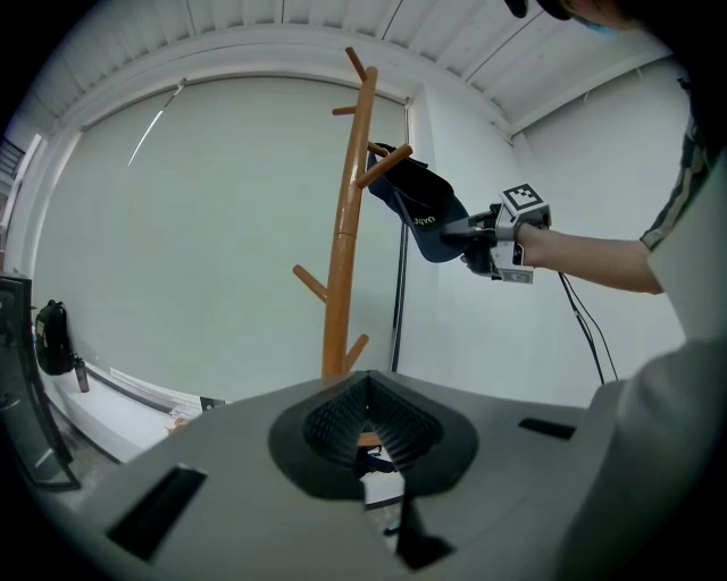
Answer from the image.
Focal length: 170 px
**Question:** Which has the lower depth value, the cap at pixel (x=416, y=204) or the point at (x=325, y=329)?
[a] the point at (x=325, y=329) [b] the cap at pixel (x=416, y=204)
**Answer:** a

**Question:** In three-dimensional space, how far apart are the point at (x=444, y=153) and the cap at pixel (x=416, y=204)?
[a] 279mm [b] 539mm
**Answer:** b

**Question:** Which object, the point at (x=358, y=299) or the point at (x=352, y=163), has more distance to the camera?
[a] the point at (x=352, y=163) [b] the point at (x=358, y=299)
**Answer:** b

